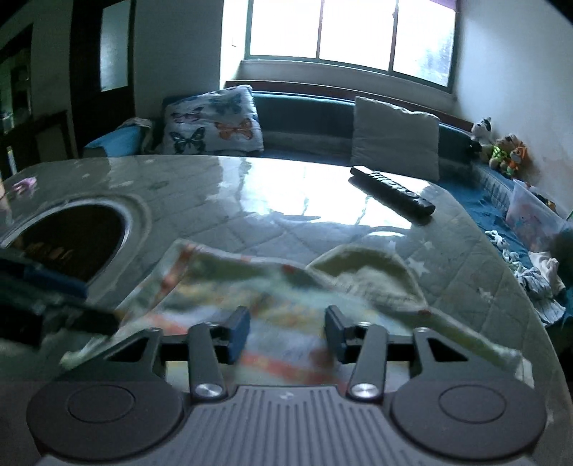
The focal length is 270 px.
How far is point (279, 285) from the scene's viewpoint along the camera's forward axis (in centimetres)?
19.4

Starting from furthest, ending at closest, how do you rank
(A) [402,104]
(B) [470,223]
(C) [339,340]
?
(A) [402,104]
(B) [470,223]
(C) [339,340]

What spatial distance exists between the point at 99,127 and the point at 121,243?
2785mm

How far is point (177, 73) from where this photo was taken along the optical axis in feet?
5.243

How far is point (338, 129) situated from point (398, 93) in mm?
1066

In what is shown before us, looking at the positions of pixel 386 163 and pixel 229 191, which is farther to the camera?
pixel 386 163

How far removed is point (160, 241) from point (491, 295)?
0.370m

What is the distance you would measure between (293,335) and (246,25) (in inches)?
112.03

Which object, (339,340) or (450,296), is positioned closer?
(339,340)

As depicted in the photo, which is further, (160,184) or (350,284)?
(160,184)

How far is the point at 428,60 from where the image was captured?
1873 millimetres

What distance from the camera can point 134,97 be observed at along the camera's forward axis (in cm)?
170.4

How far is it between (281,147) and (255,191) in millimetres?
1452

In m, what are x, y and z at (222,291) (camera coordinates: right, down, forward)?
(-0.047, 0.032, 0.192)

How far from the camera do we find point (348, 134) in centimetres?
163.6

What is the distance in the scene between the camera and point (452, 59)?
177.1cm

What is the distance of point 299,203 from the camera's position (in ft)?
1.162

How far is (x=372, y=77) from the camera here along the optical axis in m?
2.003

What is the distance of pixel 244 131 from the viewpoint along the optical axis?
148.9cm

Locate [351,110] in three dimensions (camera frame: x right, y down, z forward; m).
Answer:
(0.435, -0.918, 1.553)

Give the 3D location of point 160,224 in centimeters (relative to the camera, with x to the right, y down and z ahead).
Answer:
(-15.0, -2.8, 29.2)

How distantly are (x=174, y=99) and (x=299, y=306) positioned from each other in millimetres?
2087

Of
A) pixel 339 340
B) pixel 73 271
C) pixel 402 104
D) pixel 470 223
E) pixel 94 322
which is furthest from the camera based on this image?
pixel 402 104
